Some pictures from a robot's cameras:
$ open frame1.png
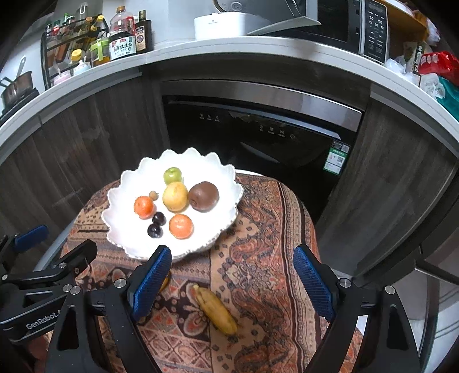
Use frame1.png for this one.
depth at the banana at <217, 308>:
0.218m
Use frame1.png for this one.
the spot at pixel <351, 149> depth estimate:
0.334m
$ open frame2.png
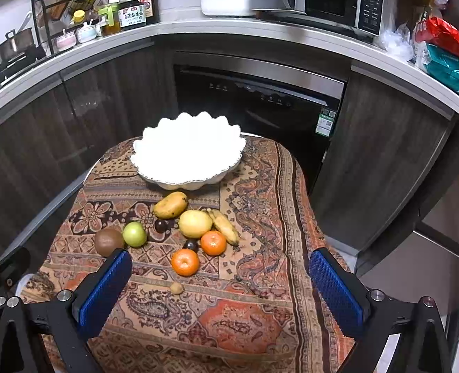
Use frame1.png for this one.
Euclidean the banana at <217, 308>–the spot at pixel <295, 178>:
0.391m
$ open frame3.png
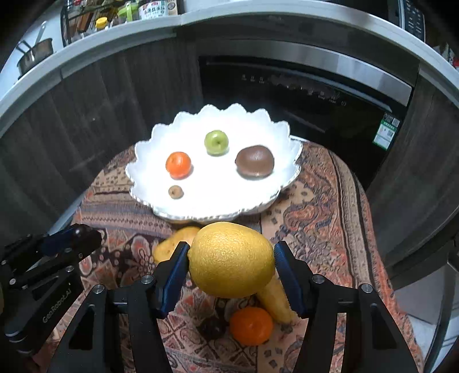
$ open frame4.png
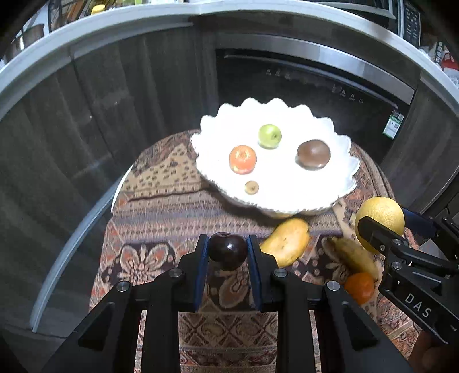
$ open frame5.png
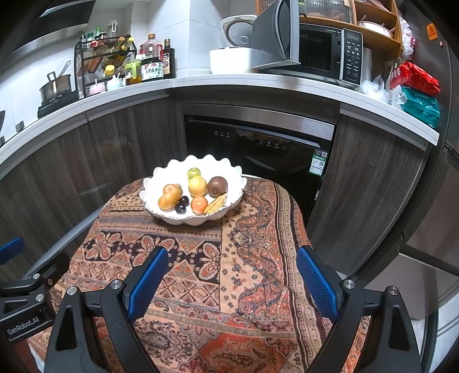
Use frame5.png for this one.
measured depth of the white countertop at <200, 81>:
0.530m
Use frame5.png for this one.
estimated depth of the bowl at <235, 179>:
0.503m
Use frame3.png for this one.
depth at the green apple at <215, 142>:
0.316m
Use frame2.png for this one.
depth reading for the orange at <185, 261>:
0.339m
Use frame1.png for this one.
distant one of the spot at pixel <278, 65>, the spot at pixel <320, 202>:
The spot at pixel <320, 202>
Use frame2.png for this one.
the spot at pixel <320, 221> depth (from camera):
0.831m
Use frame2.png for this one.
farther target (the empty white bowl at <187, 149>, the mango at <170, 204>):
The empty white bowl
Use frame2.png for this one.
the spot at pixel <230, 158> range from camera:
0.537m
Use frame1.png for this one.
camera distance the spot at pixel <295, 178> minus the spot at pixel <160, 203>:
0.095m
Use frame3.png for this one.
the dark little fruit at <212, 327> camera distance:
0.166m
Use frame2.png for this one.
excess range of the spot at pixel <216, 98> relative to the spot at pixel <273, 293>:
0.373m
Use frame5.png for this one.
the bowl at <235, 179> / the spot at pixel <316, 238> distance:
0.447m
